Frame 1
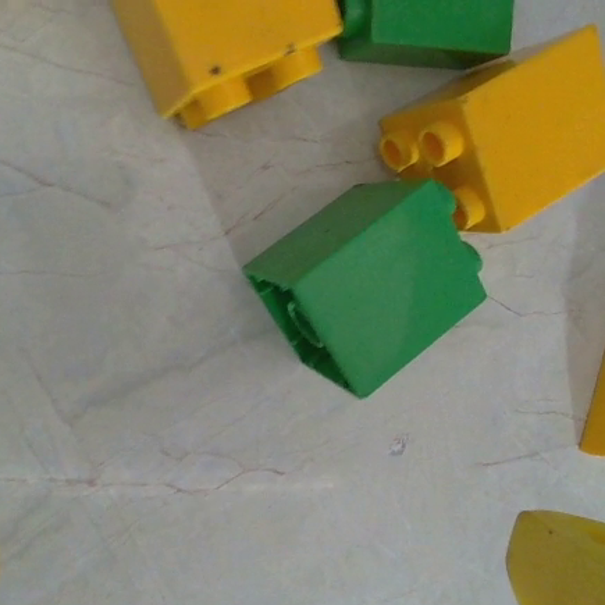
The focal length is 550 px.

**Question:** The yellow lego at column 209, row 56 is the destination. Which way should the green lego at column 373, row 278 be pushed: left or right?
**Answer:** left

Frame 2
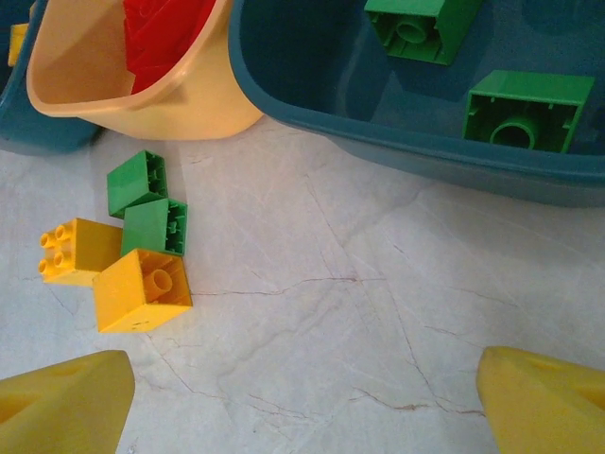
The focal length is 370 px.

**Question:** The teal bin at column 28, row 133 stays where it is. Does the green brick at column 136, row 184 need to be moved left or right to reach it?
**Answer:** left

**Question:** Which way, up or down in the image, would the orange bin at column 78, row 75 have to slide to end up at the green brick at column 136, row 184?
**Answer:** down

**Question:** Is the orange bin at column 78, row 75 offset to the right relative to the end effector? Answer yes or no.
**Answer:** no

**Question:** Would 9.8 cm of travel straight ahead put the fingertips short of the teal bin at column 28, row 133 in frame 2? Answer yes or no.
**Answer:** yes

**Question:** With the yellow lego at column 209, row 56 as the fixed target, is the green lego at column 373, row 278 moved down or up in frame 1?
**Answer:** up

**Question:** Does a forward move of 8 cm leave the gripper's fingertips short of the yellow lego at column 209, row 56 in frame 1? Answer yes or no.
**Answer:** no

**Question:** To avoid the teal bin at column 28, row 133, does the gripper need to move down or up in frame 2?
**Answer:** down

